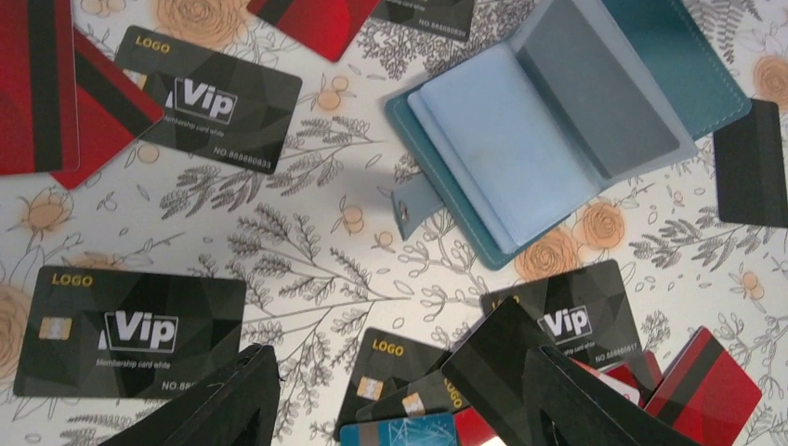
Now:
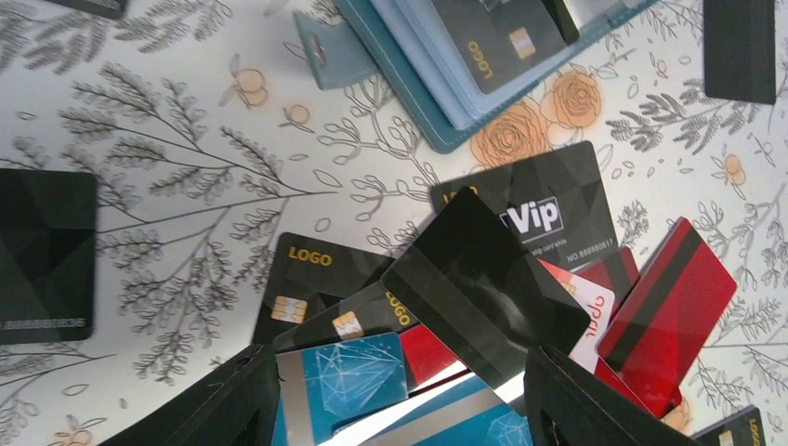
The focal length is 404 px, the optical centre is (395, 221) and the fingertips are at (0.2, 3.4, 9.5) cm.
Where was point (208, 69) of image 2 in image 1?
[325, 206]
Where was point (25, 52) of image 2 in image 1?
[211, 198]
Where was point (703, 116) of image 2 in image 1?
[719, 238]
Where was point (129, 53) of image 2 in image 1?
[274, 196]
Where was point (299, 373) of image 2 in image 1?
[375, 441]
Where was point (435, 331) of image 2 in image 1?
[482, 414]
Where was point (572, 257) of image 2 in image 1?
[600, 358]
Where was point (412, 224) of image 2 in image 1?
[466, 325]
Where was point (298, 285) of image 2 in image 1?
[378, 370]
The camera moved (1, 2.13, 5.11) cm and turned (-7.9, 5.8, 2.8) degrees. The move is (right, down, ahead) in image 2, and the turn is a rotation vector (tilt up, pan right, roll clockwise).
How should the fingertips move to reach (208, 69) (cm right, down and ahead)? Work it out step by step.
In image 1: (325, 206)
Lens distortion: small
Without the rotation = (325, 206) rotated by (7.9, -5.8, -2.8) degrees = (279, 153)
Shift in y = 153 - 69 = 84 px
Pixels from centre = 153 - 221 = -68 px
Depth = (focal length * move down - pixels from centre * move ahead) / shift = (404 * 2.13 - (-68) * 5.11) / 84 = (860.52 - (-347.48)) / 84 = 1208 / 84 = 14.4 cm
Right of the camera = (x - centre x) * depth / focal length = (208 - 395) * 14.4 / 404 = -6.7 cm
Down from the camera = (y - centre y) * depth / focal length = (69 - 221) * 14.4 / 404 = -5.4 cm
Offset = (right, down, depth) - fingertips = (-6.7, -5.4, 14.4) - (0.2, 3.4, 9.5) = (-6.9, -8.8, 4.9) cm
Between the fingers? no
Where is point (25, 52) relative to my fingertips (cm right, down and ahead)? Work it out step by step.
In image 1: (211, 198)
Lens distortion: small
Without the rotation = (211, 198) rotated by (7.9, -5.8, -2.8) degrees = (153, 149)
Shift in x = 153 - 25 = 128 px
Pixels from centre = 153 - 395 = -242 px
Depth = (focal length * move right - pixels from centre * move ahead) / shift = (404 * 1 - (-242) * 5.11) / 128 = (404 - (-1236.62)) / 128 = 1640.62 / 128 = 12.8 cm
Right of the camera ~ -11.9 cm
Down from the camera ~ -5.4 cm
Offset = (right, down, depth) - fingertips = (-11.9, -5.4, 12.8) - (0.2, 3.4, 9.5) = (-12.1, -8.8, 3.3) cm
Between the fingers? no
